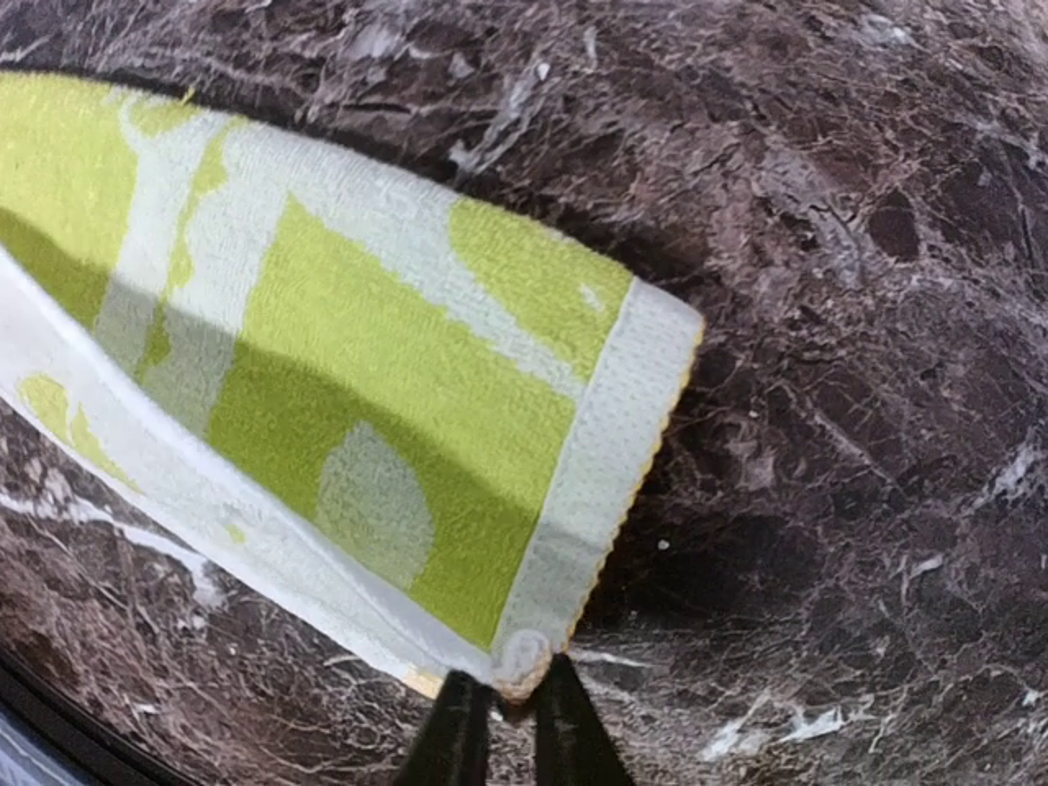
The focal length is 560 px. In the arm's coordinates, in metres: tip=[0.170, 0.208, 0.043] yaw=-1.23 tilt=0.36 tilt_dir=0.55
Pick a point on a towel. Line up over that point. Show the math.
Towel: pixel (380, 392)
Spot straight below the gripper: (519, 618)
Gap right in the picture: about -0.028 m
Gap up in the picture: about 0.050 m
Picture right, in the arm's axes = (cos(yaw), sin(yaw)) = (cos(-1.23), sin(-1.23)) = (0.334, -0.942)
Picture up, in the arm's axes = (-sin(yaw), cos(yaw)) = (0.942, 0.334)
Move = gap right * picture right + gap up * picture up = -0.028 * (0.334, -0.942) + 0.050 * (0.942, 0.334) = (0.038, 0.043) m
Goal = tip + move = (0.170, 0.208) + (0.038, 0.043) = (0.208, 0.251) m
Distance to move = sqrt(0.038^2 + 0.043^2) = 0.057 m
Lined up to begin with (within 0.02 m)? 0.057 >= 0.02, so no
